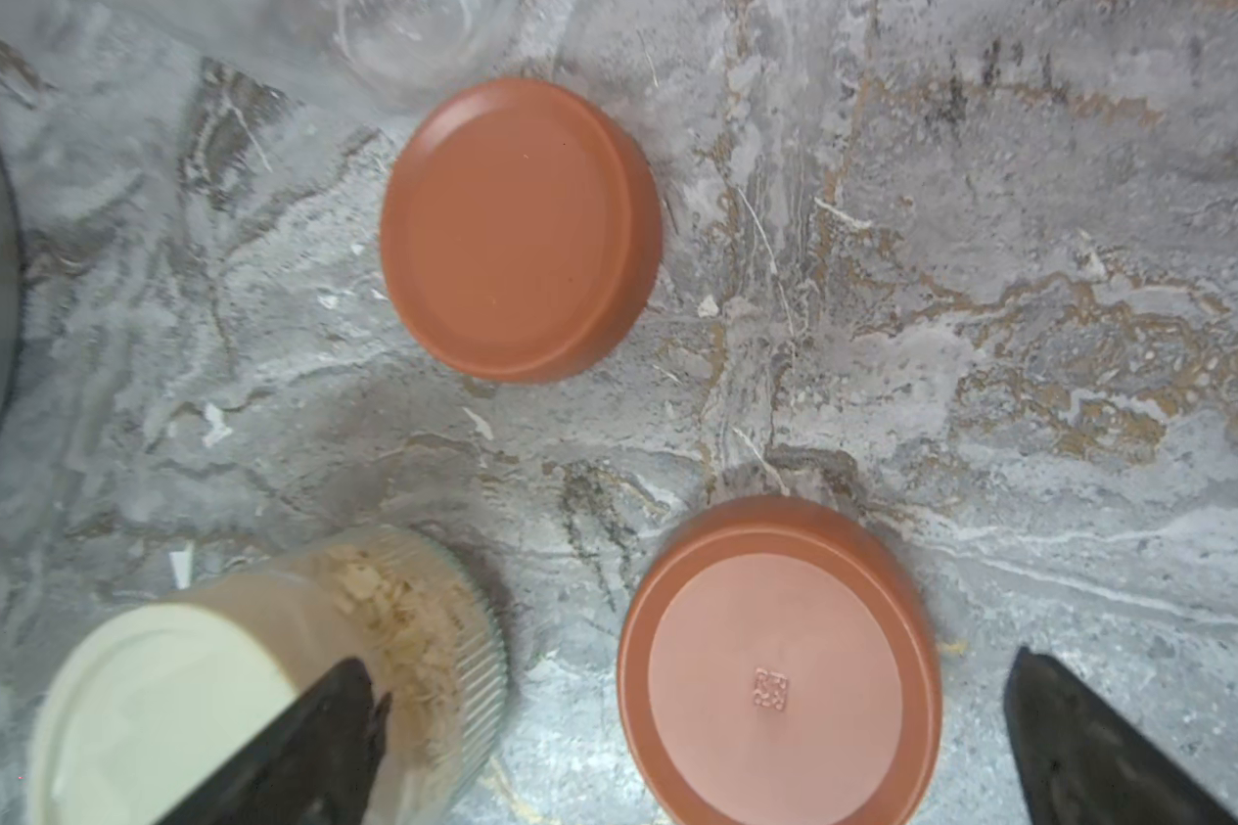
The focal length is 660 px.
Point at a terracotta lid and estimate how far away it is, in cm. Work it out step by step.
Location: (774, 670)
Endpoints: (621, 703), (938, 669)
Span in pixels = √((938 − 621)² + (703 − 669)²) = 319 px
Physical span ≈ 8.2 cm
Distance from the camera = focal length × physical span / span in pixels = 660 × 8.2 / 319 = 17.0 cm
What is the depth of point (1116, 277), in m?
0.17
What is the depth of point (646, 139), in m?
0.20
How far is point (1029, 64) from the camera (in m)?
0.18
